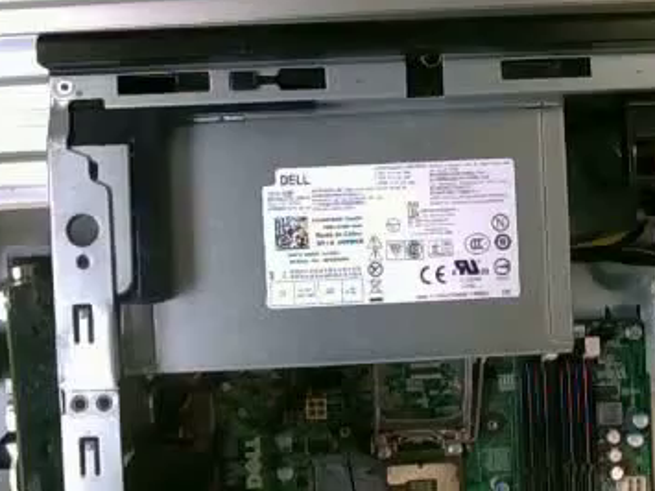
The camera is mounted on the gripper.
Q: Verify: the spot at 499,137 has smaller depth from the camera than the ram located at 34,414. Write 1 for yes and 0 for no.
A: 1
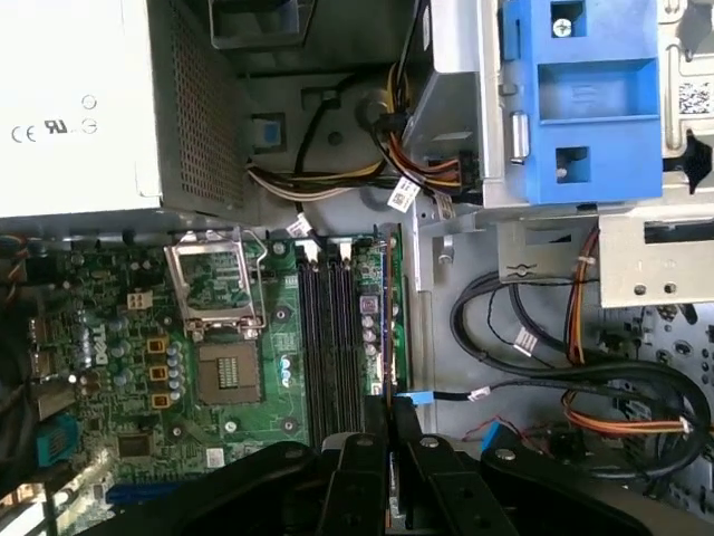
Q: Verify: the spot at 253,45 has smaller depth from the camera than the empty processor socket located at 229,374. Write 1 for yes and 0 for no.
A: 1
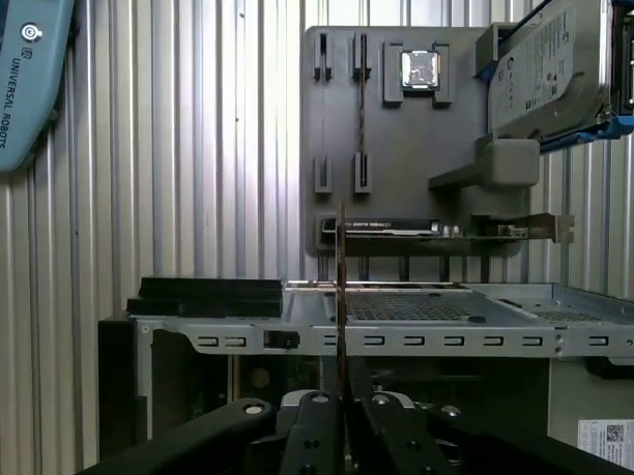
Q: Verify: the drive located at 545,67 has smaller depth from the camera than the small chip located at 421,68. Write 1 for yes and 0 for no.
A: 1
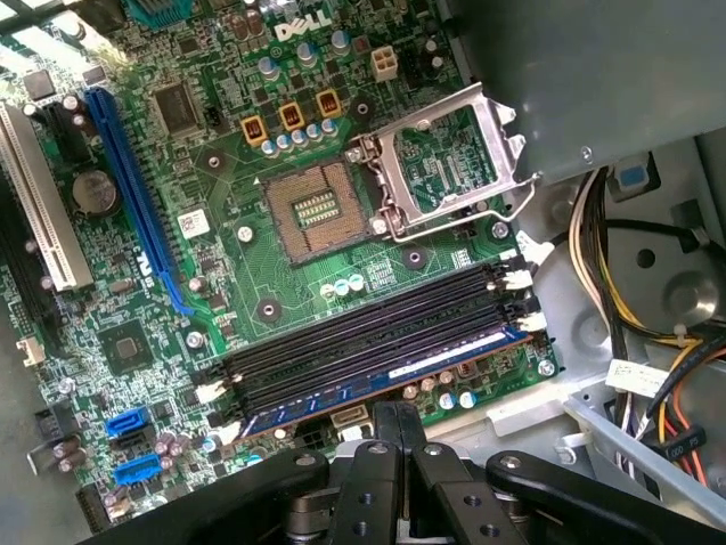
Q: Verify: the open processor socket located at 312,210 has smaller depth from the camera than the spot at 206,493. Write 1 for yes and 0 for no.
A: 0
